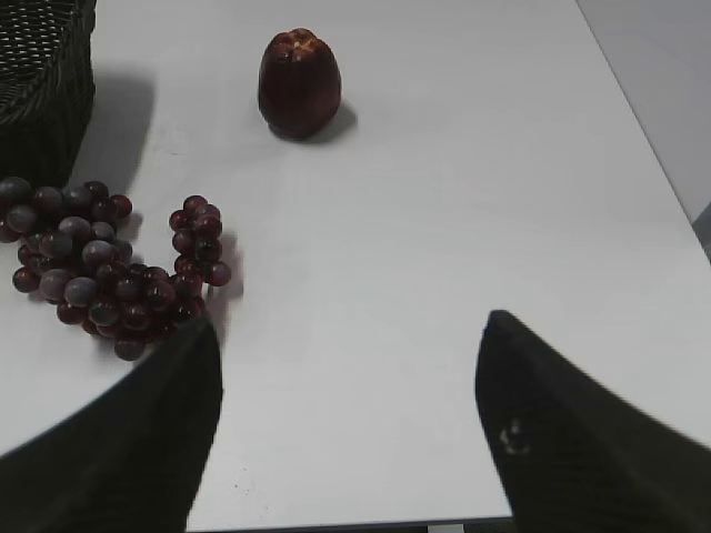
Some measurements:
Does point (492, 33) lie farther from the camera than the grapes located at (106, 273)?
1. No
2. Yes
2.
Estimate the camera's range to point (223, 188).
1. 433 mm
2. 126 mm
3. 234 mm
1.
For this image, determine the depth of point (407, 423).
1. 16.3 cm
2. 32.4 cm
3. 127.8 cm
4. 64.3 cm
2.
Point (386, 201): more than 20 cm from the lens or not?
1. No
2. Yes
2.
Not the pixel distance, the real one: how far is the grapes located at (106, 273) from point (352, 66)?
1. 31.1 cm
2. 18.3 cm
1.
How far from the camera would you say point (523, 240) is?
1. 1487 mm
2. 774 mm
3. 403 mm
3.
